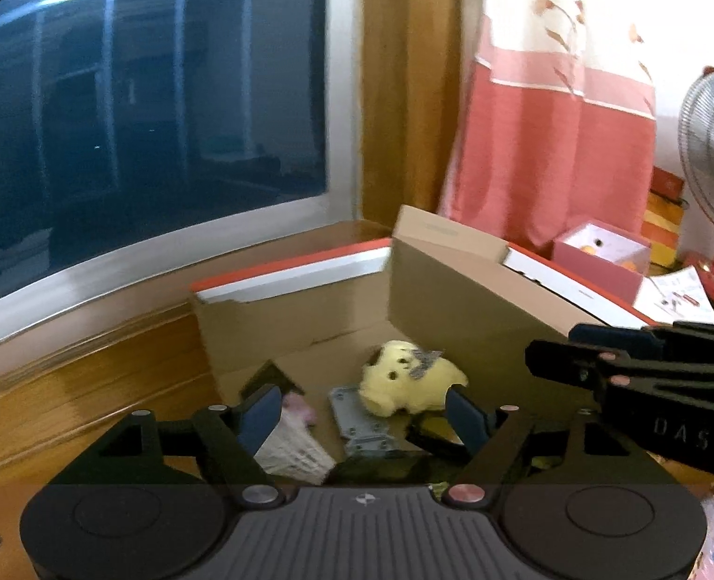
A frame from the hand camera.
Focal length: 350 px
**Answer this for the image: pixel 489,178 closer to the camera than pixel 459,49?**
no

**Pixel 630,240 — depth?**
approximately 600 millimetres

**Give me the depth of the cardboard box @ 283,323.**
approximately 389 millimetres

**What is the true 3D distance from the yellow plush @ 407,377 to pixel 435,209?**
approximately 280 millimetres

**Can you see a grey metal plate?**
yes

